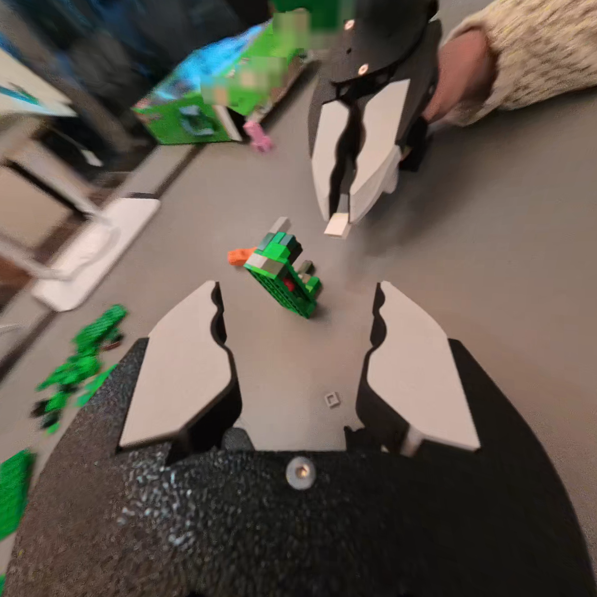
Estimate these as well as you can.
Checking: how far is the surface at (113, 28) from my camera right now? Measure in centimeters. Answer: 270.4
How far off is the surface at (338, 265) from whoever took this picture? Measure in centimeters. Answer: 23.0
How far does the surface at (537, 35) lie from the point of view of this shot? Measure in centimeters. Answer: 18.6
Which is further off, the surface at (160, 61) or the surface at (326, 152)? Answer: surface at (160, 61)
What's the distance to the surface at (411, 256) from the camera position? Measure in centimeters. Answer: 20.6
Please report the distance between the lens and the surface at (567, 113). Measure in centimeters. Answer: 21.4
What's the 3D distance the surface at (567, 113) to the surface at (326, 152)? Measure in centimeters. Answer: 21.3
